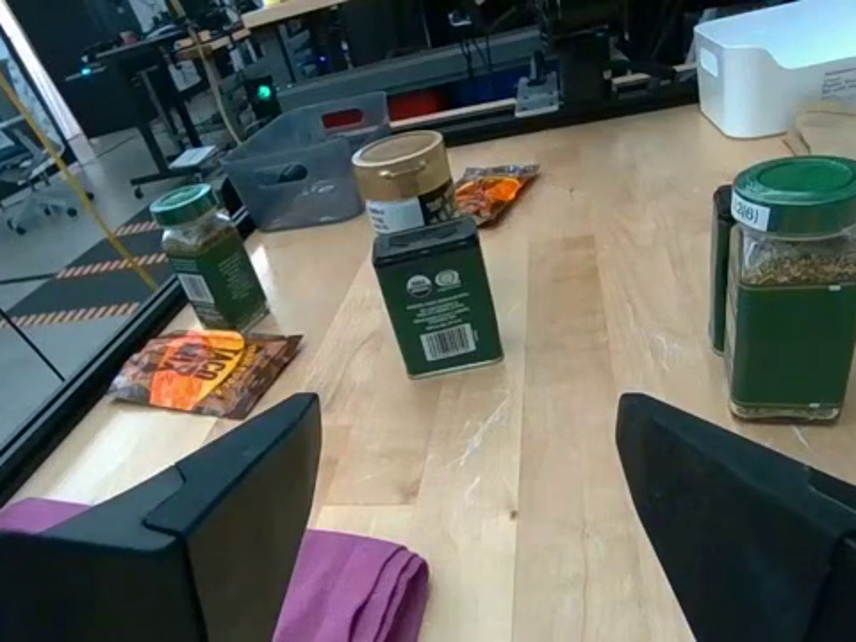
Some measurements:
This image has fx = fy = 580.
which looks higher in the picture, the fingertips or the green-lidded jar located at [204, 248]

the green-lidded jar located at [204, 248]

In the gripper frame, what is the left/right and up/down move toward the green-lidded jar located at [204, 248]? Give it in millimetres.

left by 158 / down by 32

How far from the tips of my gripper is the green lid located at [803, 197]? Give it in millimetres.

170

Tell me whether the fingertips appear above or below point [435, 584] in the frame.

above

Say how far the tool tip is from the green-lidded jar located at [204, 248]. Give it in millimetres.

343

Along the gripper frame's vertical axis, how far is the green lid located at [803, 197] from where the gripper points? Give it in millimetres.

up by 29

